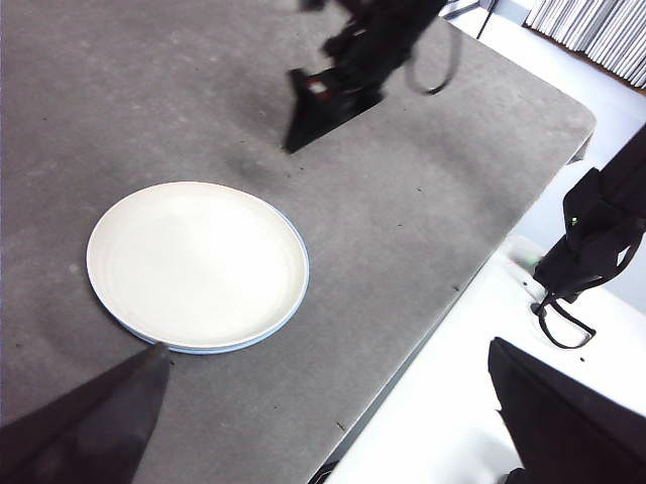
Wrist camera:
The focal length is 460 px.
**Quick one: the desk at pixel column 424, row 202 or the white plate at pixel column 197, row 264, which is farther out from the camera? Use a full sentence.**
From the camera's viewpoint, the farther of the white plate at pixel column 197, row 264 and the desk at pixel column 424, row 202 is the desk.

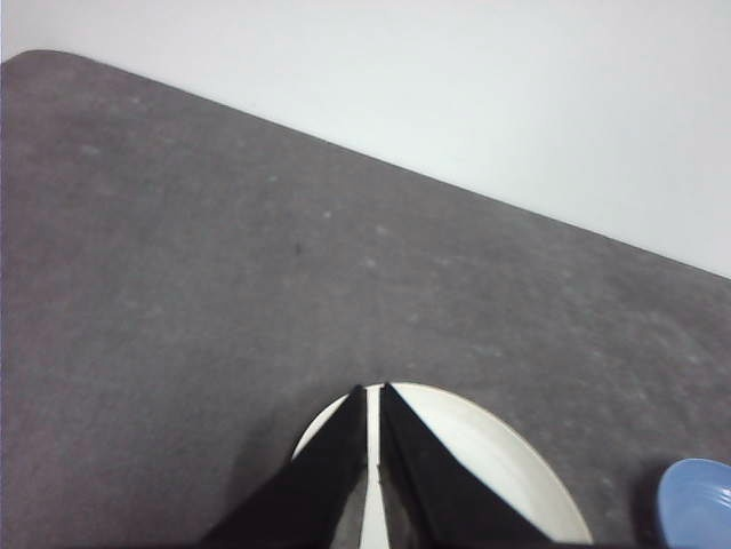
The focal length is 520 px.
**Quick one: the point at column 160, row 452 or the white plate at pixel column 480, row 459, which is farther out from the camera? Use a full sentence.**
From the camera's viewpoint, the farther of the white plate at pixel column 480, row 459 and the point at column 160, row 452 is the white plate at pixel column 480, row 459.

